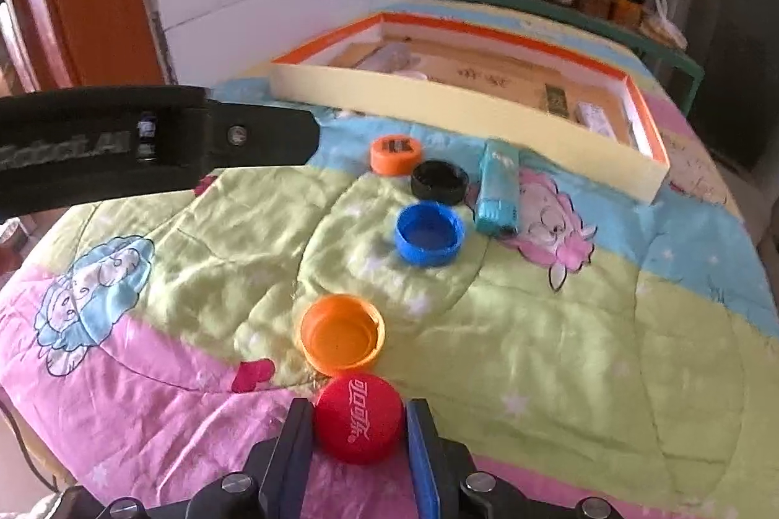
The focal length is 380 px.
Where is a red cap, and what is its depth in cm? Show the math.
Position in the image: (356, 413)
Edge pixels: (359, 373), (359, 463)
Size in pixels = 463 - 373 = 90 px
Real size ≈ 2.9 cm
Distance = focal length * real size / size in pixels = 380 * 2.9 / 90 = 12.2 cm
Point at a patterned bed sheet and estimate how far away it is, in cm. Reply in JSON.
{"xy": [604, 352], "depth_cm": 13.7}
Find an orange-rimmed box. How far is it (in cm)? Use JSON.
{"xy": [632, 165], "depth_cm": 18.2}
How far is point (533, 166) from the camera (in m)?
0.209
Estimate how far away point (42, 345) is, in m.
0.144
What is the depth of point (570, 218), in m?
0.183
